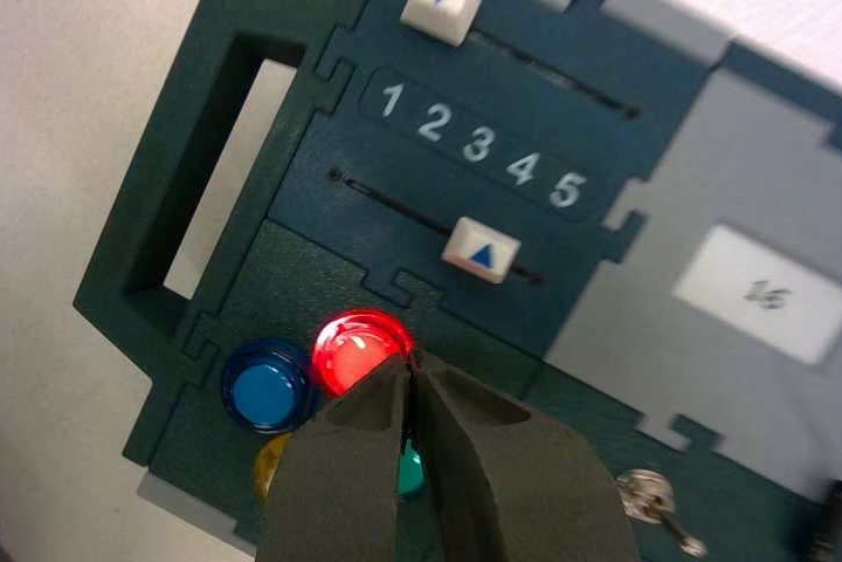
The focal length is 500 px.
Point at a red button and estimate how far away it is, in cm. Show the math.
Position in the image: (365, 334)
Opposite edges: (316, 368), (398, 321)
Apparent span = √((398 - 316)² + (368 - 321)²) = 95 px
Actual span ≈ 3.0 cm
Distance = focal length × actual span / apparent span = 500 × 3.0 / 95 = 15.8 cm
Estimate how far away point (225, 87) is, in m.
0.163
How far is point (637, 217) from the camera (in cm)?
15.1
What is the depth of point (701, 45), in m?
0.143
